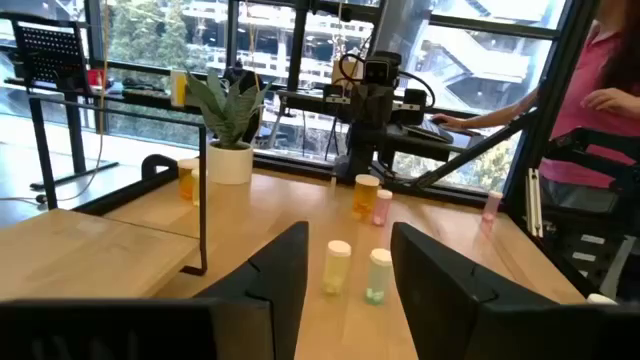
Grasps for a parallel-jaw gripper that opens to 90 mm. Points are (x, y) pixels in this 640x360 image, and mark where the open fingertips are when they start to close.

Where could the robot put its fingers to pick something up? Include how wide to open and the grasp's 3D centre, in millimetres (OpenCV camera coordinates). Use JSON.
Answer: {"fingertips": [[315, 265], [356, 273]], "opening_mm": 48, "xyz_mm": [16, 101, 380]}

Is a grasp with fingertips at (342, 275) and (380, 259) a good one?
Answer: No

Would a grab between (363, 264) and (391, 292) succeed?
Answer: Yes

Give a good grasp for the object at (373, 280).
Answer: [[358, 272], [397, 283]]

